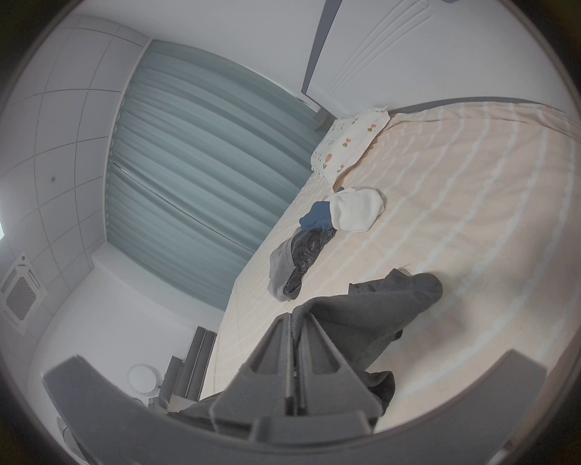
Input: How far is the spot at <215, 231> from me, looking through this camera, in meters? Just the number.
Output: 1.846
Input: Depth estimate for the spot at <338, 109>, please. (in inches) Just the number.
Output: 32.9
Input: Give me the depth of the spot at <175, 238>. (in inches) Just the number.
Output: 74.3
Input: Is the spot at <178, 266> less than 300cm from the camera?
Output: yes
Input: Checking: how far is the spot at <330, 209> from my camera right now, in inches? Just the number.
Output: 15.9
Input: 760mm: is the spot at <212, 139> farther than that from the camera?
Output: yes
